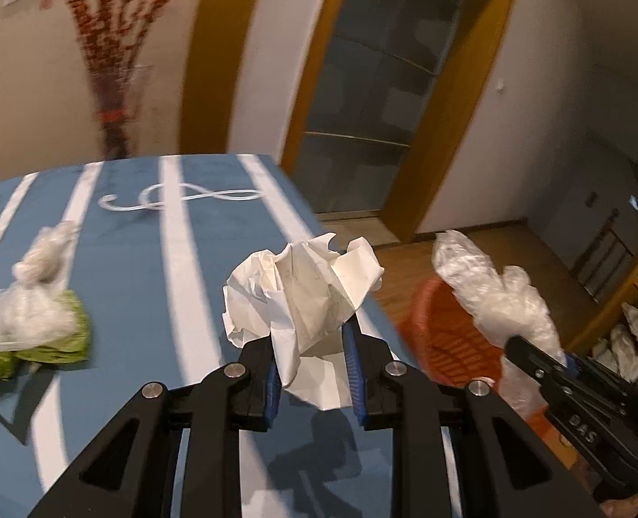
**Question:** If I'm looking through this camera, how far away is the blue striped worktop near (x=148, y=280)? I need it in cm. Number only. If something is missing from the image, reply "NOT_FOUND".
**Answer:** 20.1

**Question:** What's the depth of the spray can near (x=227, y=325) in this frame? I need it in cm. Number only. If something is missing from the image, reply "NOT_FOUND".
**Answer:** NOT_FOUND

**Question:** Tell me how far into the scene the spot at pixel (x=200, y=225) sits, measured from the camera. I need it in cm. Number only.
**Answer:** 27.0

